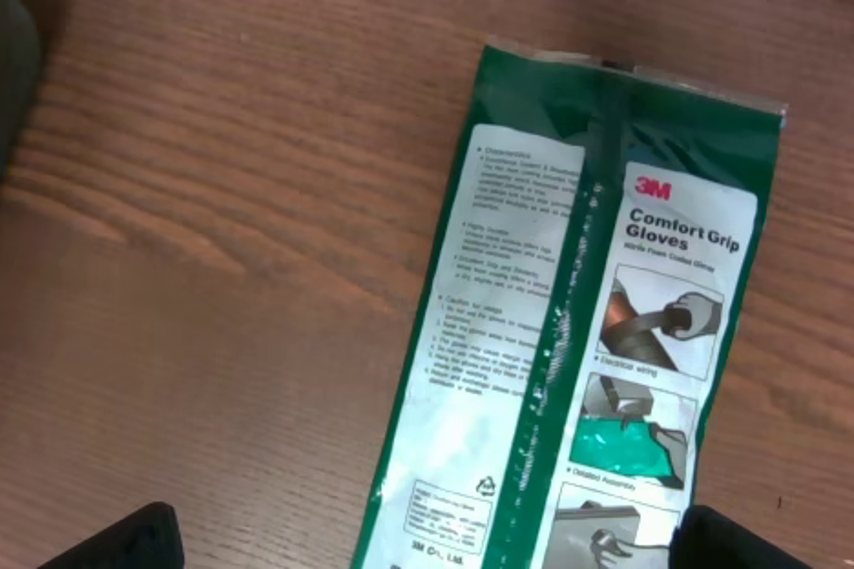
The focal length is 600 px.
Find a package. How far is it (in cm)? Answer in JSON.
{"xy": [612, 179], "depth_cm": 25.6}
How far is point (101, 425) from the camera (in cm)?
27.2
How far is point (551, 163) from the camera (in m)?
0.26
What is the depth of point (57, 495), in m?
0.27
